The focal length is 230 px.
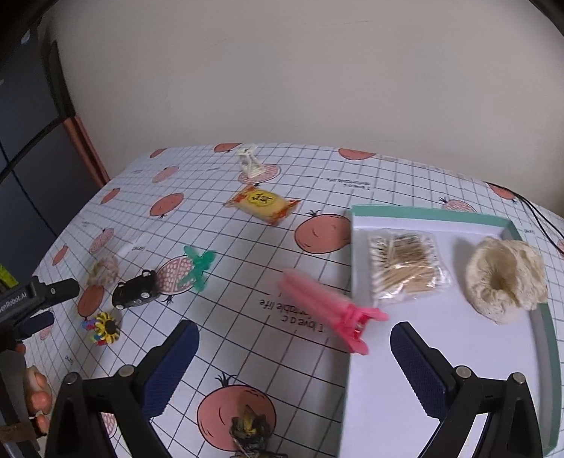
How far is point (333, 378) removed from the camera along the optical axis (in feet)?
0.506

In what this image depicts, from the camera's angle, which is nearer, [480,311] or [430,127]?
[480,311]

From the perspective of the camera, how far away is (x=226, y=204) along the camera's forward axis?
34.6 cm

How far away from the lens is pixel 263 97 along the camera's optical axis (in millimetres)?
468

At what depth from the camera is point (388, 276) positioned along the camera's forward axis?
0.183 meters

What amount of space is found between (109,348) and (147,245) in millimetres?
167

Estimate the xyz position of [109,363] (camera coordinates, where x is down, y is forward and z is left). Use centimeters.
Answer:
(15.1, 18.4, 21.2)

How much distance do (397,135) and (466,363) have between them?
408 mm

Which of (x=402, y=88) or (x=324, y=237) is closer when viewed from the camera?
(x=324, y=237)

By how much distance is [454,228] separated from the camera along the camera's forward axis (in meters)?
0.229

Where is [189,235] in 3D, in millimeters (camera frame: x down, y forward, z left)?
(7, 313, 131)

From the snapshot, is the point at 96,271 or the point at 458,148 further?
the point at 458,148

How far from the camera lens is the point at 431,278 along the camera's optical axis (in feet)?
0.559

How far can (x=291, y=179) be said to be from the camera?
1.190 feet

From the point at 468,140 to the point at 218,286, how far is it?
49.3 cm

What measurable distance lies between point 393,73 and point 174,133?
0.661m

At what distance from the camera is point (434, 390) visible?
0.053 m

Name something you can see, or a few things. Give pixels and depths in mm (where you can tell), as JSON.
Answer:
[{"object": "pink clip", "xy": [328, 313], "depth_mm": 152}, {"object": "black cable", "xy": [543, 228]}, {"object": "yellow snack packet", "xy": [264, 203], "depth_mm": 286}, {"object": "cream scrunchie", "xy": [507, 281]}, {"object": "teal-rimmed white tray", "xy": [531, 369]}, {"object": "green plastic clip", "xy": [198, 269], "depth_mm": 248}]
